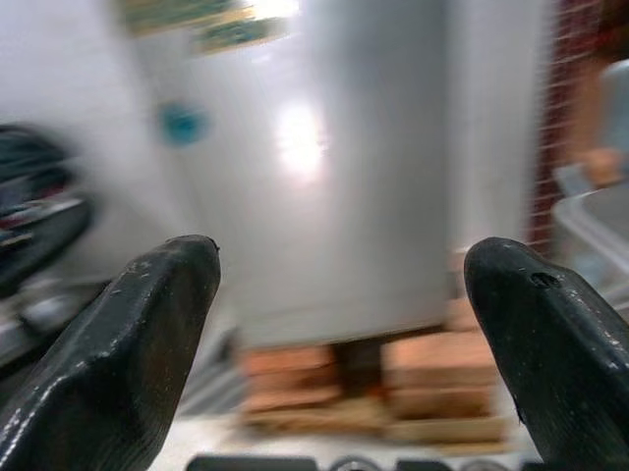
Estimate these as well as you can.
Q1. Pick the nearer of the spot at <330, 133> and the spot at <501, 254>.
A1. The spot at <501, 254>

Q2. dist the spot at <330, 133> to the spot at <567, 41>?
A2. 66.5 cm

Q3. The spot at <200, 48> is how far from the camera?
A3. 53.0 cm

